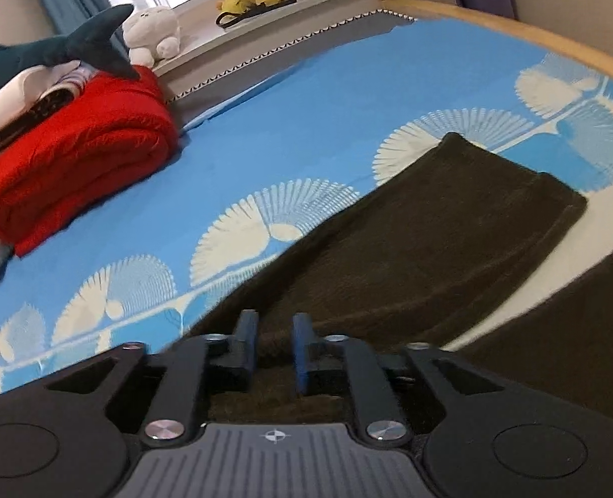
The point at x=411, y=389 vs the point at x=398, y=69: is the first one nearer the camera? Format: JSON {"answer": true}
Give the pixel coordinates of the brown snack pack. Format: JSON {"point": null}
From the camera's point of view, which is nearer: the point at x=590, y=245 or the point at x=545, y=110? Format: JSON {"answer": "point at x=590, y=245"}
